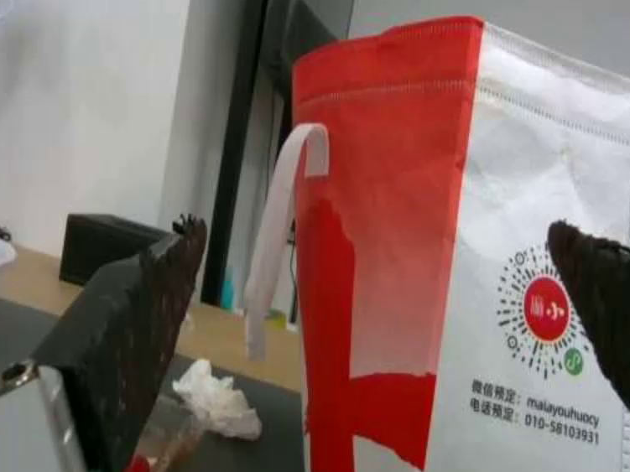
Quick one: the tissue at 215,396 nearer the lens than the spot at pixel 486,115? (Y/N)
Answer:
N
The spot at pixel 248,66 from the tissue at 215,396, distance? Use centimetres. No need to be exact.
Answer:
68 centimetres
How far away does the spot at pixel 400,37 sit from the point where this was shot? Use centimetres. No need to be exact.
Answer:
21 centimetres
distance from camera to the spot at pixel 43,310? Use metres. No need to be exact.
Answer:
0.65 metres
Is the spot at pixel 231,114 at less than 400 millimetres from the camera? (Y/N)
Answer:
N
